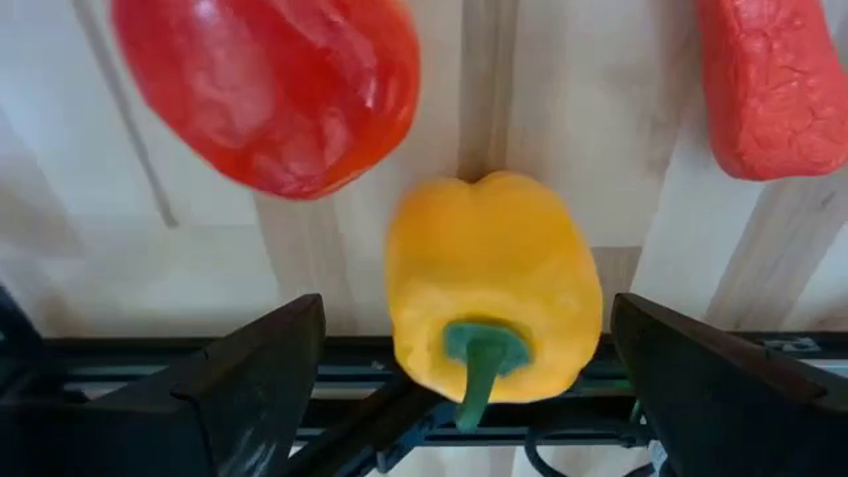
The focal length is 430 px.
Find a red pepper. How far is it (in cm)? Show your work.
Pixel: (278, 78)
Opposite edges: (146, 99), (416, 99)
Span in the image = 416 − 146 = 270 px
Real span ≈ 7.0 cm
Distance from the camera = focal length × real span / span in the image = 430 × 7.0 / 270 = 11.1 cm
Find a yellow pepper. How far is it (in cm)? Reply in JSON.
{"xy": [493, 276], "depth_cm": 11.6}
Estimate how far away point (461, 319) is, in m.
0.123
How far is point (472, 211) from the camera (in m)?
0.125
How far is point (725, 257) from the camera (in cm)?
20.0
